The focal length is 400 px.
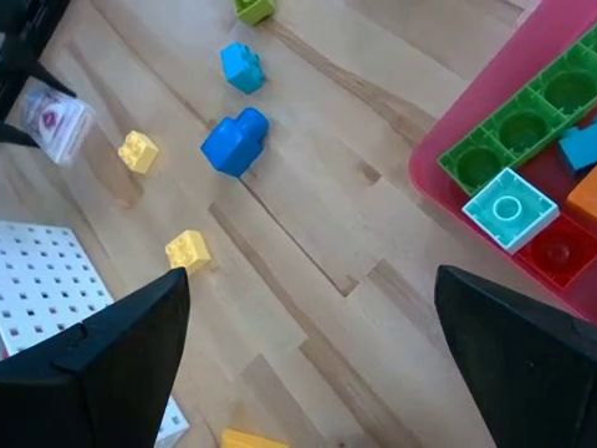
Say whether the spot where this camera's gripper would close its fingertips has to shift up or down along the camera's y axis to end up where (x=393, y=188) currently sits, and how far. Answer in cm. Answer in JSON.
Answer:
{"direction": "up", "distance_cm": 4.4}

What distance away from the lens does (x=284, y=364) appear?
32.9cm

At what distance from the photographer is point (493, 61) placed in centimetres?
27.6

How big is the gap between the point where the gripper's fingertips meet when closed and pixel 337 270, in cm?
21.0

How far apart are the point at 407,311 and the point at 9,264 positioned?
365mm

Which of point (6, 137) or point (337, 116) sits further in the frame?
point (6, 137)

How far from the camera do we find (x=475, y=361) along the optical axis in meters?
0.090

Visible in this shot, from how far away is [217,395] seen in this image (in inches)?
14.04

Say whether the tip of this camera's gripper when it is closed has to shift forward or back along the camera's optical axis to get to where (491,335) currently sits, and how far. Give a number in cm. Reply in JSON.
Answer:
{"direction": "back", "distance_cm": 2.6}

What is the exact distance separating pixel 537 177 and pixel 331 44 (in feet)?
0.634

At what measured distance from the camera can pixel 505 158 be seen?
0.785 ft

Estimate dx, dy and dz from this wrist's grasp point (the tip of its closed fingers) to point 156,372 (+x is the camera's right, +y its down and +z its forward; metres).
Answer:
(-0.036, 0.013, -0.028)

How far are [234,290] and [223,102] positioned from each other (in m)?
0.182

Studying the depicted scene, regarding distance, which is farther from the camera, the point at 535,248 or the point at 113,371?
the point at 535,248

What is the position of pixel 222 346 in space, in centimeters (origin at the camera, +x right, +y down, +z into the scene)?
(-6.9, 11.0, 36.1)

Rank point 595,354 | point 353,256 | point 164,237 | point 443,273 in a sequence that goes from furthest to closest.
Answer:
1. point 164,237
2. point 353,256
3. point 443,273
4. point 595,354

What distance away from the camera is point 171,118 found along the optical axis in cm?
42.4

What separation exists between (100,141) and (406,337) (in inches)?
16.20

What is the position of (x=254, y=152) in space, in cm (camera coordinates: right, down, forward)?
(-3.9, -6.3, 35.6)

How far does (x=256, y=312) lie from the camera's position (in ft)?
1.138

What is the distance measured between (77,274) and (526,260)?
1.368 feet

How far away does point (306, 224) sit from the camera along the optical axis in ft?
1.098

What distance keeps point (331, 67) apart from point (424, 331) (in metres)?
0.222

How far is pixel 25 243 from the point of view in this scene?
411 millimetres

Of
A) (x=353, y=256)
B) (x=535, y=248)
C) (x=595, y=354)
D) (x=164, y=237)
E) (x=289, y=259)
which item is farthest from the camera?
(x=164, y=237)

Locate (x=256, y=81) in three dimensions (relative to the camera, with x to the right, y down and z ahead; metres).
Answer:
(-0.038, -0.129, 0.364)

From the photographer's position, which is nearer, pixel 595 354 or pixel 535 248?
pixel 595 354
